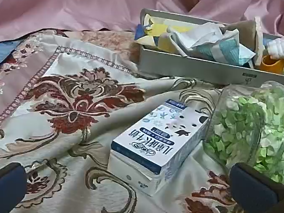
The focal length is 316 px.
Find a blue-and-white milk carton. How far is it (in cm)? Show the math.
Pixel: (154, 149)
Endpoints: (134, 123), (184, 161)
Apparent size = √((184 - 134)² + (161 - 123)²) = 63 px
Real size ≈ 5.9 cm
Distance = focal length × real size / apparent size = 316 × 5.9 / 63 = 29.6 cm
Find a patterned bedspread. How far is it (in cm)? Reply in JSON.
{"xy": [82, 145], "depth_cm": 29.1}
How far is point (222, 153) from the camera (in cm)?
30.7
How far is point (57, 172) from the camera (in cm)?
25.7
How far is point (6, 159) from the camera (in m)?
0.25
